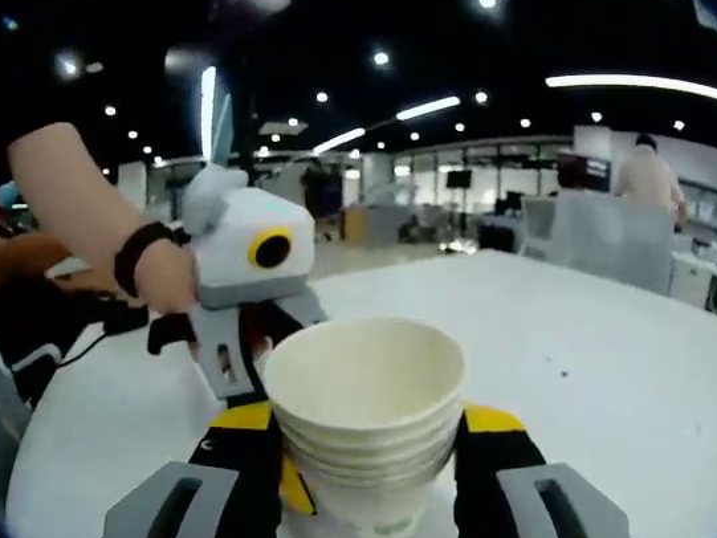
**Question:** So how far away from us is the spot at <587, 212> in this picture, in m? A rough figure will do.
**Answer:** 0.65 metres

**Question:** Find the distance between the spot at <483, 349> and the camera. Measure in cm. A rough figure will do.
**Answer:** 31 centimetres

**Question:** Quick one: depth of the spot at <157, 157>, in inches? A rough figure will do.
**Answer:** 188 inches

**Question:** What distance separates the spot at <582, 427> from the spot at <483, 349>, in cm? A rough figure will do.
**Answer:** 16 centimetres

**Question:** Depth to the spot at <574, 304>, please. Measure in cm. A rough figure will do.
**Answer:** 43 centimetres

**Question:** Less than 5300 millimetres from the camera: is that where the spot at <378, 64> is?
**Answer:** yes

